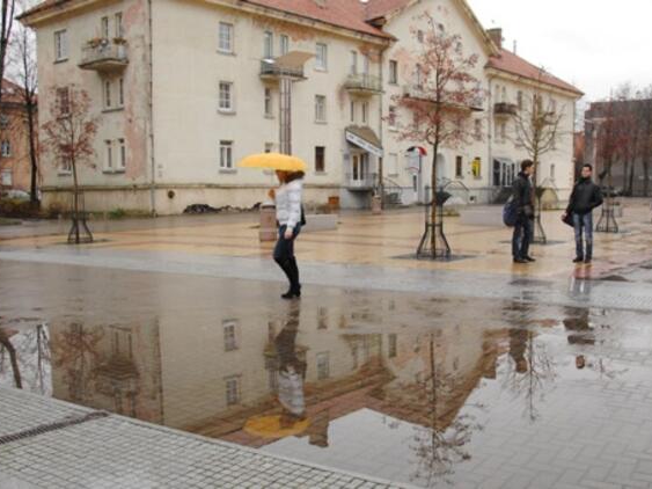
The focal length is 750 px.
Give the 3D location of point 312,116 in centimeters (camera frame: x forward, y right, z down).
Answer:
(4423, -81, -751)

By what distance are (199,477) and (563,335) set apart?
4956 mm

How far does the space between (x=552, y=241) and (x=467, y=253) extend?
388 centimetres

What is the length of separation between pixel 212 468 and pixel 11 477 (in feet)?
3.59

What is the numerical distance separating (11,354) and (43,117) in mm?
39236

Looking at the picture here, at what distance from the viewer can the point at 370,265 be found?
14491 millimetres

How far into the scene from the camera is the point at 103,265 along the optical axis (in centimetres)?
1517

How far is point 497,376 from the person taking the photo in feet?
20.7

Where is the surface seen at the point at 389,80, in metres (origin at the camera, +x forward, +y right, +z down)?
(49.89, 4.22, -10.87)

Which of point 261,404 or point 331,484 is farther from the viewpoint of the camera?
point 261,404

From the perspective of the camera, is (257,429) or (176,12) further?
(176,12)

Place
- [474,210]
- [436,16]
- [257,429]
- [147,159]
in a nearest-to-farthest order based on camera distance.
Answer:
[257,429]
[474,210]
[147,159]
[436,16]

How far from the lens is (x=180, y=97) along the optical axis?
3724 cm

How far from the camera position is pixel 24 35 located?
154 feet

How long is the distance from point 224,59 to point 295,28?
567cm

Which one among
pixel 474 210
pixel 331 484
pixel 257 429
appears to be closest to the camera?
pixel 331 484

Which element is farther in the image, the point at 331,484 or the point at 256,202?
the point at 256,202

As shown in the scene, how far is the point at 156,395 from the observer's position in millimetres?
5914

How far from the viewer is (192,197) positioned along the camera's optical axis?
37.8 metres

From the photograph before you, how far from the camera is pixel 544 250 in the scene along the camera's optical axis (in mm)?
17224

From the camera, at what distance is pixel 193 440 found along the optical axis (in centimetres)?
467

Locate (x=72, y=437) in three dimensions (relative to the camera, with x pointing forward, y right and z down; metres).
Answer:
(4.79, -1.61, 1.22)

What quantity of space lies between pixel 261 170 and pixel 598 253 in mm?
26534
